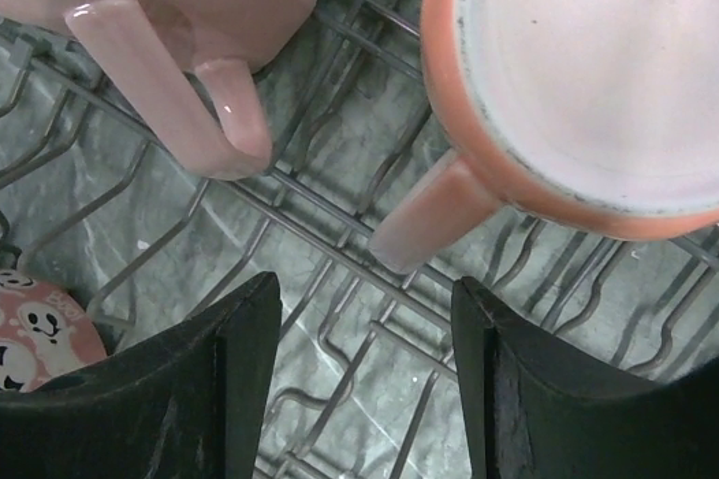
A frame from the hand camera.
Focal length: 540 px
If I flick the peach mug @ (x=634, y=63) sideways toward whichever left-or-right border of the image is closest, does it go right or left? right
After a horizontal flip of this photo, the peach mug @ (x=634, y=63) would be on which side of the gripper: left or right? left
